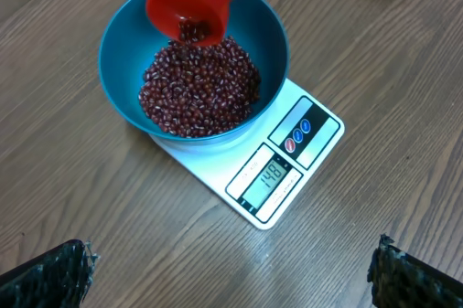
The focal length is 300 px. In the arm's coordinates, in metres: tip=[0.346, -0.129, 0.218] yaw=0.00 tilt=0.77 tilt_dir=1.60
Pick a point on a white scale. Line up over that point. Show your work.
White scale: pixel (257, 164)
Spot straight below the gripper: (236, 251)
Offset right in the image ≈ 0.021 m
Offset up in the image ≈ 0.088 m
Image right, in the arm's axes = (cos(yaw), sin(yaw)) = (cos(0.00), sin(0.00)) = (1.000, 0.000)
Image up, in the arm's axes = (-sin(yaw), cos(yaw)) = (0.000, 1.000)
Move = offset right × image right + offset up × image up = 0.021 × (1.000, 0.000) + 0.088 × (0.000, 1.000) = (0.021, 0.088) m
Target = tip + move = (0.346, -0.129) + (0.021, 0.088) = (0.367, -0.041) m
Length of the move = √(0.021² + 0.088²) = 0.090 m
Lined up to begin with (within 0.02 m)? 0.090 ≥ 0.02, so no
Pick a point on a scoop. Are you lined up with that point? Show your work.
Scoop: pixel (176, 4)
Spot straight below the gripper: (236, 251)
Offset right in the image ≈ -0.046 m
Offset up in the image ≈ 0.178 m
Image right, in the arm's axes = (cos(yaw), sin(yaw)) = (cos(0.00), sin(0.00)) = (1.000, 0.000)
Image up, in the arm's axes = (-sin(yaw), cos(yaw)) = (0.000, 1.000)
Move = offset right × image right + offset up × image up = -0.046 × (1.000, 0.000) + 0.178 × (0.000, 1.000) = (-0.046, 0.178) m
Target = tip + move = (0.346, -0.129) + (-0.046, 0.178) = (0.300, 0.049) m
Length of the move = √((-0.046)² + 0.178²) = 0.184 m
Lined up (within 0.02 m)? 0.184 ≥ 0.02, so no
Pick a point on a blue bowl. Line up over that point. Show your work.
Blue bowl: pixel (134, 40)
Spot straight below the gripper: (236, 251)
Offset right in the image ≈ -0.104 m
Offset up in the image ≈ 0.200 m
Image right, in the arm's axes = (cos(yaw), sin(yaw)) = (cos(0.00), sin(0.00)) = (1.000, 0.000)
Image up, in the arm's axes = (-sin(yaw), cos(yaw)) = (0.000, 1.000)
Move = offset right × image right + offset up × image up = -0.104 × (1.000, 0.000) + 0.200 × (0.000, 1.000) = (-0.104, 0.200) m
Target = tip + move = (0.346, -0.129) + (-0.104, 0.200) = (0.242, 0.071) m
Length of the move = √((-0.104)² + 0.200²) = 0.225 m
Lined up to begin with (within 0.02 m)? 0.225 ≥ 0.02, so no
